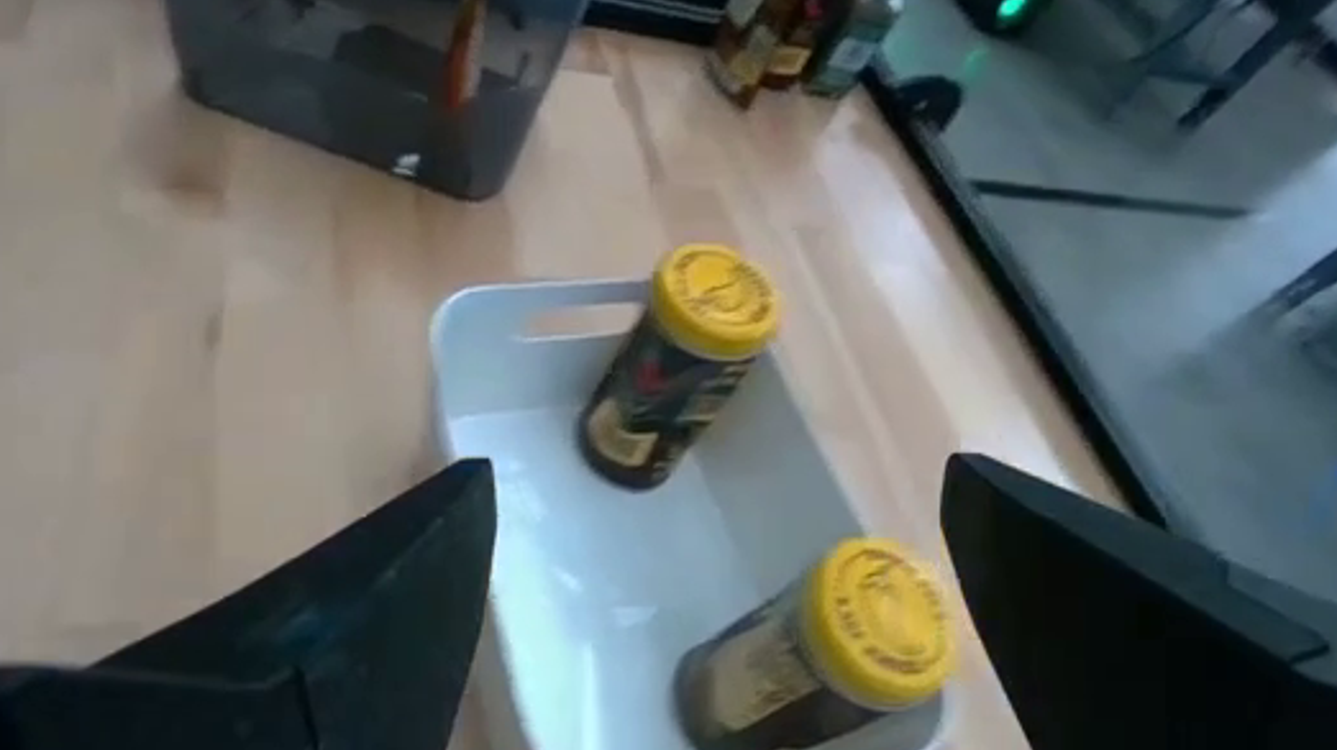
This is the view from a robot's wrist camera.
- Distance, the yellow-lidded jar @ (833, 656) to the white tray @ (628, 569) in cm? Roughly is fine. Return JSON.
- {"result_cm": 13}
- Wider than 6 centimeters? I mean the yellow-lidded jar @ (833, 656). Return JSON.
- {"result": false}
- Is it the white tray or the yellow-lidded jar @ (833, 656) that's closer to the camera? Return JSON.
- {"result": "yellow-lidded jar"}
